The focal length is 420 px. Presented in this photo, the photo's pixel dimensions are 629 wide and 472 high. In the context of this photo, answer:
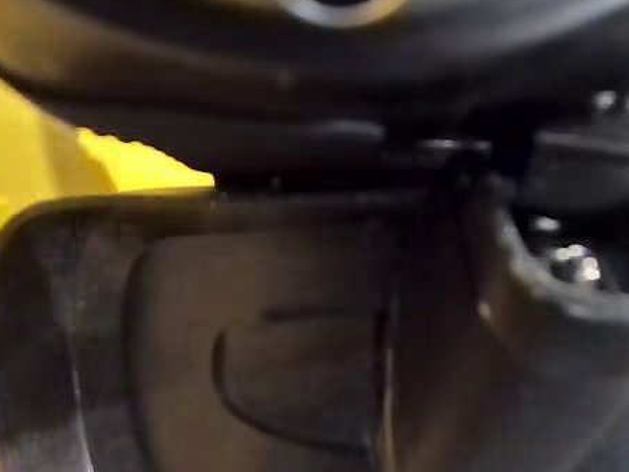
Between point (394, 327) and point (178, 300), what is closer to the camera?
point (394, 327)

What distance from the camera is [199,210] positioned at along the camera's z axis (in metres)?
0.096

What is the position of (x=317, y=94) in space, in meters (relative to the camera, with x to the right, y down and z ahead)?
(0.000, -0.017, 0.051)

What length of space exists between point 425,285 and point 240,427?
70 mm

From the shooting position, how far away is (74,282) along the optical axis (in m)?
0.114

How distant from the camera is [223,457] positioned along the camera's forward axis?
11.1cm

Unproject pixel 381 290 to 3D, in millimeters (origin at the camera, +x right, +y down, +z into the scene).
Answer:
(15, 12, 90)

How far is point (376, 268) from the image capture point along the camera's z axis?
0.293 ft

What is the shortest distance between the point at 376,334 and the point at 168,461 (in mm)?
73

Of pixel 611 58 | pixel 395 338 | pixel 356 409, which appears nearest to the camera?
pixel 611 58

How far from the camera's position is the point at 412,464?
7.2cm

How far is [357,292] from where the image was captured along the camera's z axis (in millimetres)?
91

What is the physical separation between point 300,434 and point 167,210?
2.51 inches

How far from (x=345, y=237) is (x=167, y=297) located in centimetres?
4.8

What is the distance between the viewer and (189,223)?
0.322 ft

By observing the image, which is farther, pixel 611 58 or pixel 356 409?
pixel 356 409

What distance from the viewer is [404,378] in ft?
0.234

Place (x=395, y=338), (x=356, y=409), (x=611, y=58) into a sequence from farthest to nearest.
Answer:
(x=356, y=409)
(x=395, y=338)
(x=611, y=58)

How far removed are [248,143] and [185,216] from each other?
0.132ft

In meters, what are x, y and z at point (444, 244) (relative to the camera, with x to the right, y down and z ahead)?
(0.019, 0.001, 0.060)

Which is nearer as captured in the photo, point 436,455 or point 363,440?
point 436,455

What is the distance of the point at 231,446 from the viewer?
0.360 feet

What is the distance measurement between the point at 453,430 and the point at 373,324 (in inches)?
1.26
